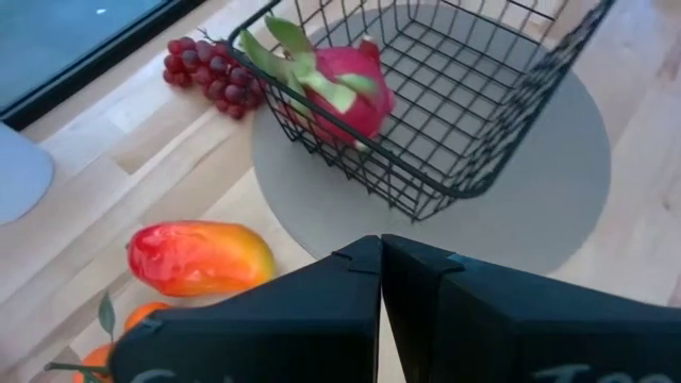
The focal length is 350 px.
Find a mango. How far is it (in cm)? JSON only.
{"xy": [200, 256], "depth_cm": 26.6}
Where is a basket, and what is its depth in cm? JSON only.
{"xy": [468, 160], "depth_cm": 36.2}
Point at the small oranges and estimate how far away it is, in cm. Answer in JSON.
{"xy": [96, 361], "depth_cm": 25.0}
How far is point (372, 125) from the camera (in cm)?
30.4
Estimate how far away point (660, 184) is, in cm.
34.1
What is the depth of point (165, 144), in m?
0.376
